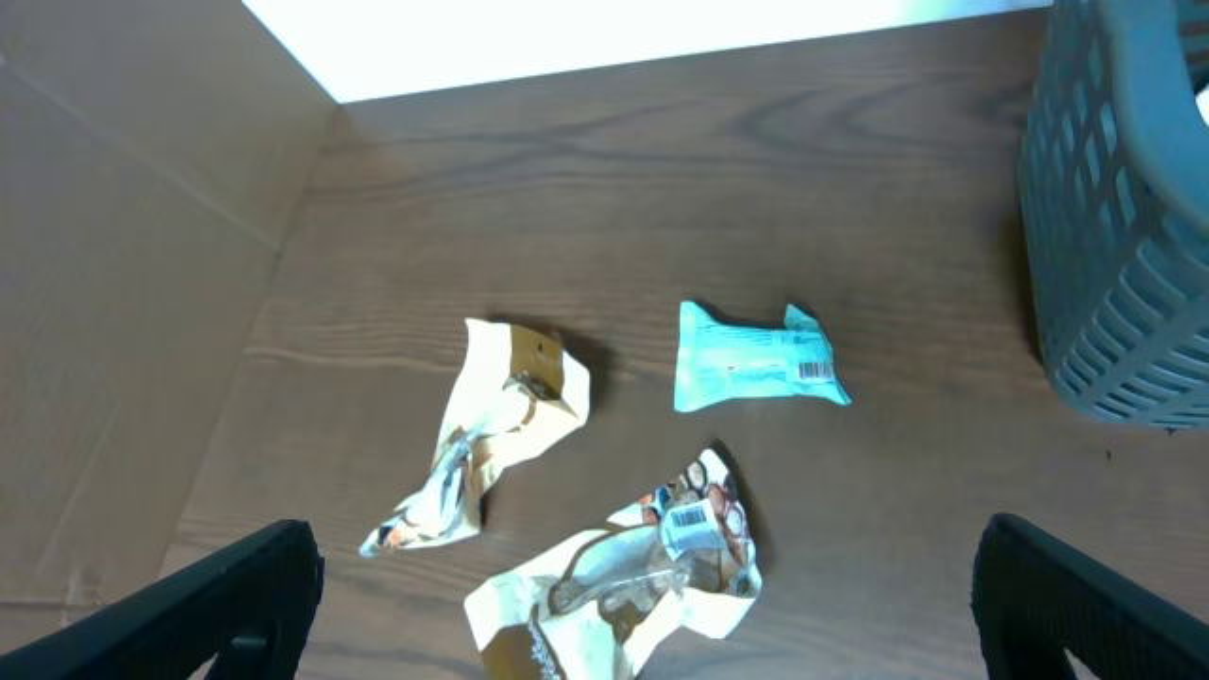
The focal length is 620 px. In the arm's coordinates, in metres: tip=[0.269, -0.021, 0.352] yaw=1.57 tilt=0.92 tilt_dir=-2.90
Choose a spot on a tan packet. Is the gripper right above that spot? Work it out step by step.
Tan packet: pixel (518, 399)
Going straight down, the gripper lands at: (763, 603)
Gap right in the picture: about -0.170 m
Gap up in the picture: about 0.144 m
Picture right, in the arm's axes = (cos(yaw), sin(yaw)) = (cos(1.57), sin(1.57)) = (0.001, 1.000)
Picture up, in the arm's axes = (-sin(yaw), cos(yaw)) = (-1.000, 0.001)
Move = gap right * picture right + gap up * picture up = -0.170 * (0.001, 1.000) + 0.144 * (-1.000, 0.001) = (-0.144, -0.170) m
Goal = tip + move = (0.269, -0.021) + (-0.144, -0.170) = (0.125, -0.191) m
Distance to move = sqrt((-0.144)^2 + (-0.170)^2) = 0.223 m
Lined up (within 0.02 m)? 0.223 >= 0.02, so no
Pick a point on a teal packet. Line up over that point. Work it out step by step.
Teal packet: pixel (741, 361)
Going straight down, the gripper lands at: (763, 603)
Gap right in the picture: about 0.001 m
Gap up in the picture: about 0.160 m
Picture right, in the arm's axes = (cos(yaw), sin(yaw)) = (cos(1.57), sin(1.57)) = (0.001, 1.000)
Picture up, in the arm's axes = (-sin(yaw), cos(yaw)) = (-1.000, 0.001)
Move = gap right * picture right + gap up * picture up = 0.001 * (0.001, 1.000) + 0.160 * (-1.000, 0.001) = (-0.160, 0.001) m
Goal = tip + move = (0.269, -0.021) + (-0.160, 0.001) = (0.109, -0.020) m
Distance to move = sqrt((-0.160)^2 + 0.001^2) = 0.160 m
Lined up before moving (within 0.02 m)? 0.160 >= 0.02, so no
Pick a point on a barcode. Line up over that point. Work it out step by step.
Barcode: pixel (817, 369)
Going straight down, the gripper lands at: (763, 603)
Gap right in the picture: about 0.052 m
Gap up in the picture: about 0.151 m
Picture right, in the arm's axes = (cos(yaw), sin(yaw)) = (cos(1.57), sin(1.57)) = (0.001, 1.000)
Picture up, in the arm's axes = (-sin(yaw), cos(yaw)) = (-1.000, 0.001)
Move = gap right * picture right + gap up * picture up = 0.052 * (0.001, 1.000) + 0.151 * (-1.000, 0.001) = (-0.151, 0.052) m
Goal = tip + move = (0.269, -0.021) + (-0.151, 0.052) = (0.118, 0.031) m
Distance to move = sqrt((-0.151)^2 + 0.052^2) = 0.160 m
Lined up before moving (within 0.02 m)? 0.160 >= 0.02, so no
